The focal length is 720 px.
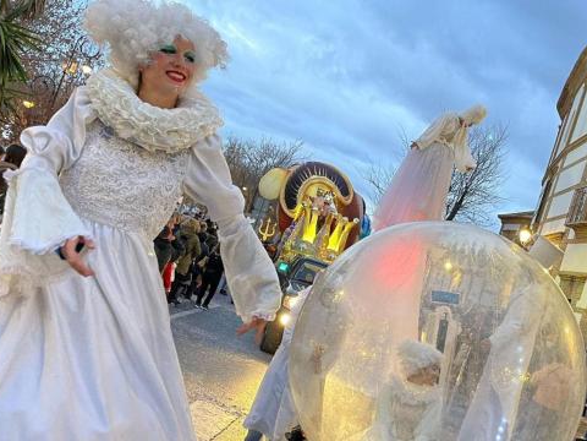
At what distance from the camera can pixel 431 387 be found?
8.46ft

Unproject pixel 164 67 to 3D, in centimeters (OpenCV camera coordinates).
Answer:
(-49, -58, 276)

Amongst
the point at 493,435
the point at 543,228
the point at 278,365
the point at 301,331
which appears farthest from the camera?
the point at 543,228

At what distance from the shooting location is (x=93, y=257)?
7.72 ft

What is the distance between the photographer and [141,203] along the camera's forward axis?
256cm

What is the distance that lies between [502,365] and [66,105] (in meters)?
1.78

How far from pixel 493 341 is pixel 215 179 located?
119 cm

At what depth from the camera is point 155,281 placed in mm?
2524

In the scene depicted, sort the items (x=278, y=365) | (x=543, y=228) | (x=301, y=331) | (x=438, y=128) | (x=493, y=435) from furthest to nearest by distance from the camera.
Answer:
1. (x=543, y=228)
2. (x=438, y=128)
3. (x=278, y=365)
4. (x=301, y=331)
5. (x=493, y=435)

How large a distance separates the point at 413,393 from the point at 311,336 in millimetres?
476

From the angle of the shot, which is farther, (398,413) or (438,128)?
(438,128)

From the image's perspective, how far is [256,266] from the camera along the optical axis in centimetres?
292

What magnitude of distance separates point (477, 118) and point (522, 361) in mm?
3305

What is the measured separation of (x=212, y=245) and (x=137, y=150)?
11339mm

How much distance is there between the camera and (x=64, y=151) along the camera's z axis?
2443mm

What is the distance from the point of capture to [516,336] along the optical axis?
2518 millimetres

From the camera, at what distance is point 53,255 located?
213cm

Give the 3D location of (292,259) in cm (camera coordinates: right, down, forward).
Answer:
(-1, 66, 1249)

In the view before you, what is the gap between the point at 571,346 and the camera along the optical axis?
2612mm

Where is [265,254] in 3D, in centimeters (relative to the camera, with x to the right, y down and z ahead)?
(-11, 14, 293)

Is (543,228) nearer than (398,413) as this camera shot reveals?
No

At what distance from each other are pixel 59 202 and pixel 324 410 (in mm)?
1314

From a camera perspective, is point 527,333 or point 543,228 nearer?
point 527,333
